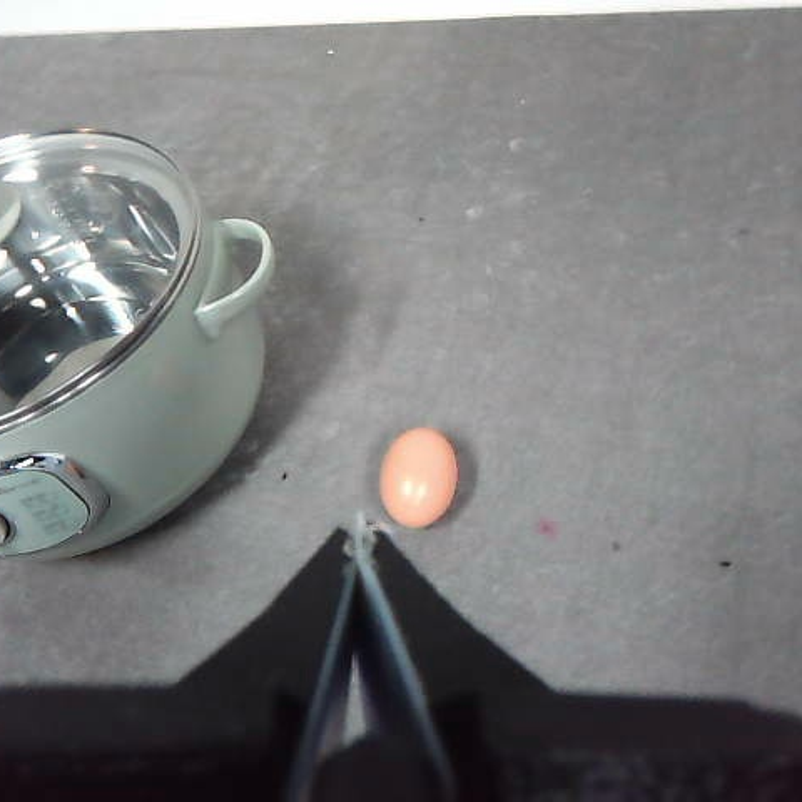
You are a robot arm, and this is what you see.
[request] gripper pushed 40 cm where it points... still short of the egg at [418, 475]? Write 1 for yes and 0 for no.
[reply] 0
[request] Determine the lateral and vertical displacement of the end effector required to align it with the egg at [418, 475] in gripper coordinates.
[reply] right 2.9 cm / down 11.3 cm
